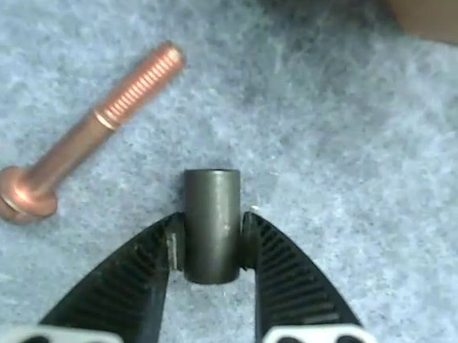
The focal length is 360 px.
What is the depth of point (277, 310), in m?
0.08
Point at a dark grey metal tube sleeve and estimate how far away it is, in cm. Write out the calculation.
Position in the image: (213, 189)
Edge pixels: (212, 283), (213, 170)
Span in pixels = √((213 − 212)² + (283 − 170)²) = 113 px
True span ≈ 3.5 cm
Distance from the camera = focal length × true span / span in pixels = 360 × 3.5 / 113 = 11.2 cm
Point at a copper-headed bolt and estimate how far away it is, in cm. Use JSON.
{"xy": [24, 199], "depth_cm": 11.0}
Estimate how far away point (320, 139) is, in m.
0.12
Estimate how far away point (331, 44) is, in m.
0.10
